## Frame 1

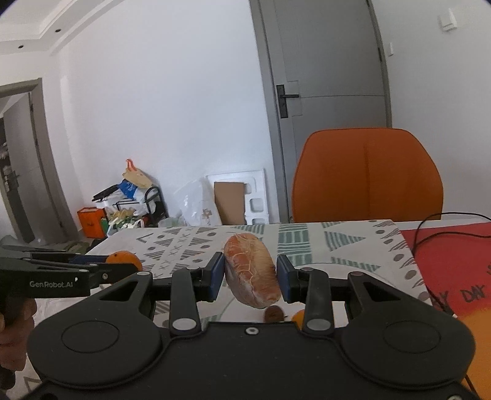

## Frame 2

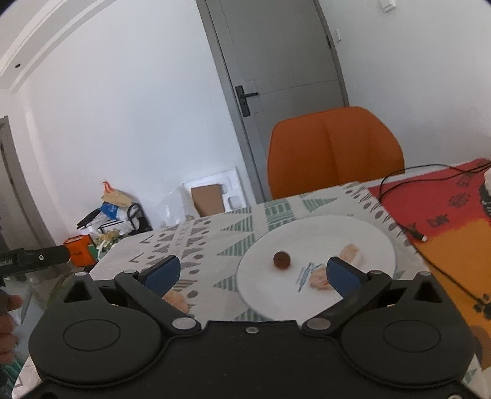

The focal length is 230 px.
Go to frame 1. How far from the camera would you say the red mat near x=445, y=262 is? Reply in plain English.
From the lens, the red mat near x=445, y=262 is about 27 cm away.
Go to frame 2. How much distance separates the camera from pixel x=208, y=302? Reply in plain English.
From the lens, pixel x=208, y=302 is about 31 cm away.
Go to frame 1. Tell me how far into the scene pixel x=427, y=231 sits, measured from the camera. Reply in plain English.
Pixel x=427, y=231 is at a depth of 35 cm.
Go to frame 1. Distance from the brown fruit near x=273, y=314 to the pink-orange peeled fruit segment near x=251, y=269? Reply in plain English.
The real-world distance between the pink-orange peeled fruit segment near x=251, y=269 and the brown fruit near x=273, y=314 is approximately 14 cm.
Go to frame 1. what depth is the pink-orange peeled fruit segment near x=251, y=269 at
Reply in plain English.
From where the picture was taken, the pink-orange peeled fruit segment near x=251, y=269 is about 12 cm away.
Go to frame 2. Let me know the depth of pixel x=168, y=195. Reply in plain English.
Along the camera's viewing axis, pixel x=168, y=195 is 171 cm out.
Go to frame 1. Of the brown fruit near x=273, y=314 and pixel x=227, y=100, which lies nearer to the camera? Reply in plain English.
Measured from the camera, the closer of the brown fruit near x=273, y=314 and pixel x=227, y=100 is the brown fruit near x=273, y=314.
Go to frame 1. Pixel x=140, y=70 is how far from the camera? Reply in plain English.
Looking through the camera, pixel x=140, y=70 is about 153 cm away.
